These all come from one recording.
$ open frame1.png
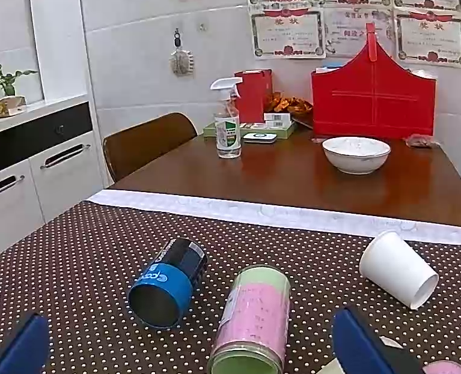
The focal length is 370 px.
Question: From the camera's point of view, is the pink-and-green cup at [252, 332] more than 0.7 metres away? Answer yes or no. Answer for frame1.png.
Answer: No.

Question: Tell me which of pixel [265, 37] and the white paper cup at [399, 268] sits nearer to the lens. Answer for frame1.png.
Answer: The white paper cup at [399, 268] is nearer.

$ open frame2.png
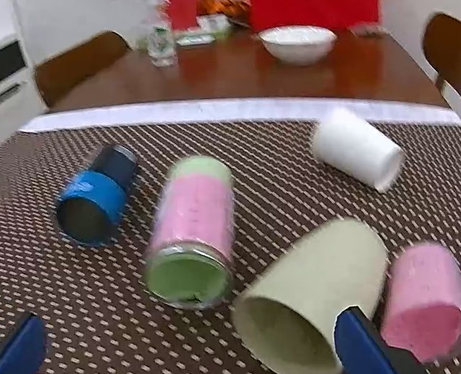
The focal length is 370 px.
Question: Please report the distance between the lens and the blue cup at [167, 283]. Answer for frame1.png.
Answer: The camera is 0.39 metres from the blue cup at [167, 283].

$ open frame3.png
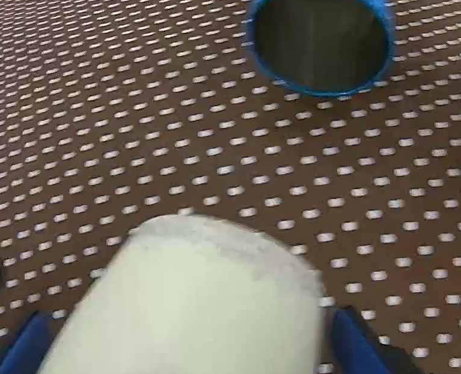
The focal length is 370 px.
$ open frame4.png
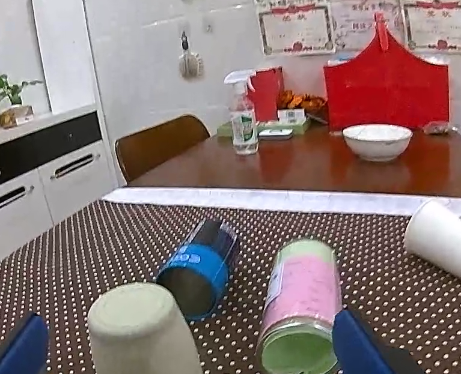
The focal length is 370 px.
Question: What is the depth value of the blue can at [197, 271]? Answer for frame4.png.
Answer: It's 0.35 metres away.

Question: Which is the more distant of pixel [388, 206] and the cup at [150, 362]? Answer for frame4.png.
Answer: Pixel [388, 206] is further.

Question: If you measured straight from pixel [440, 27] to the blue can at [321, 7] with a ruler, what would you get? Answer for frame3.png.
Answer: I'd say 0.12 metres.

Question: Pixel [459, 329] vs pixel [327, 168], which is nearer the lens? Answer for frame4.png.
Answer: Pixel [459, 329].

